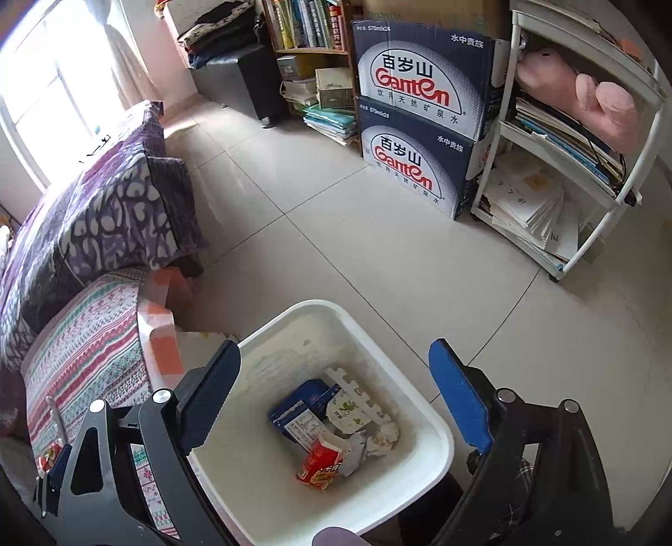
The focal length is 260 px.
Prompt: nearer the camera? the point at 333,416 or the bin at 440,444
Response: That would be the bin at 440,444.

